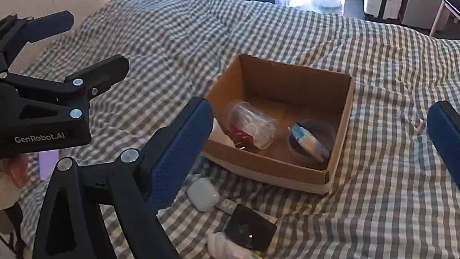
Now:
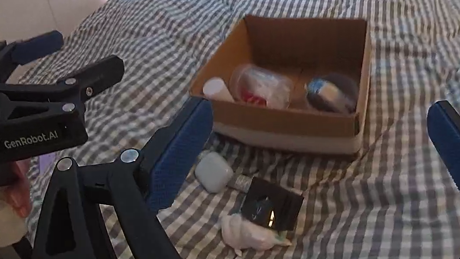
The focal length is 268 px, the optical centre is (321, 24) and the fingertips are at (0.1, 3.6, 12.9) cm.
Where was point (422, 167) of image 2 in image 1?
[378, 216]
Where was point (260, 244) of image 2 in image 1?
out of view
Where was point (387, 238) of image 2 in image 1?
out of view
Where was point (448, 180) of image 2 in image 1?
[396, 229]
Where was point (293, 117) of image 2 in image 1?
[274, 165]
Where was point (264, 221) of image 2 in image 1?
[244, 242]
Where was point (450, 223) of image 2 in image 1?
out of view
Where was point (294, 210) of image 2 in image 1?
[268, 235]
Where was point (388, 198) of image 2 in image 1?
[346, 237]
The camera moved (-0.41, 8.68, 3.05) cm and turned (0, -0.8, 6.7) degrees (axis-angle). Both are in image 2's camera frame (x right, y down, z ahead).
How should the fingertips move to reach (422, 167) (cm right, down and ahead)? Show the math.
In image 1: (378, 216)
Lens distortion: too large to triangulate
Estimated depth ~ 26.3 cm
Right of the camera ~ 11.7 cm
Down from the camera ~ 16.6 cm
From the fingertips = (right, down, depth) - fingertips = (11.7, 16.6, 26.3) - (0.1, 3.6, 12.9) = (11.6, 13.0, 13.4) cm
Would the fingertips close on that exact spot? no
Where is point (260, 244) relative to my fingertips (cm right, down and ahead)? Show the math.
In image 1: out of view, so can't triangulate
Estimated depth ~ 20.0 cm
Right of the camera ~ -6.2 cm
Down from the camera ~ 22.6 cm
From the fingertips = (right, down, depth) - fingertips = (-6.2, 22.6, 20.0) - (0.1, 3.6, 12.9) = (-6.3, 19.0, 7.1) cm
Would the fingertips close on that exact spot? no
